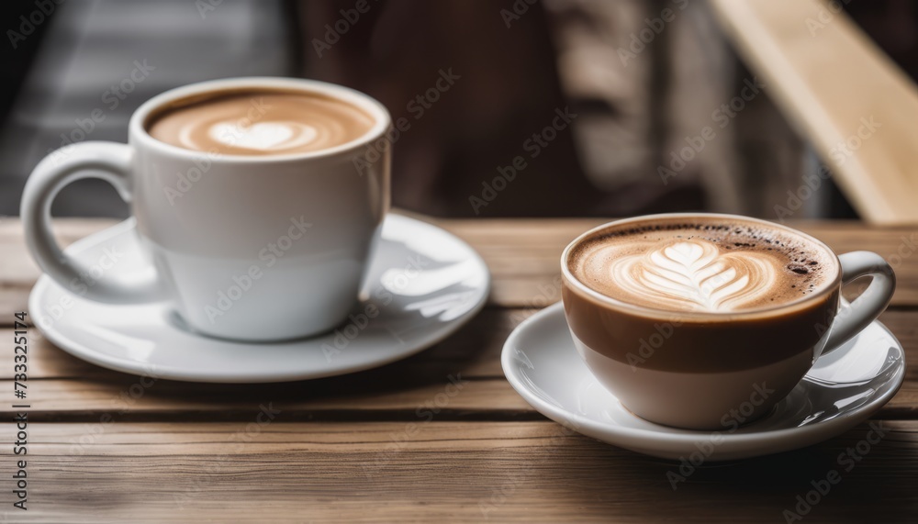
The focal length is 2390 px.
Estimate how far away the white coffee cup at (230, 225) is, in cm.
85.3
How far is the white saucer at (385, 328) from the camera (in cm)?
86.9
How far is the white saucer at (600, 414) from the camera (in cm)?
80.1
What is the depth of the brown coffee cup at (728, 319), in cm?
77.7
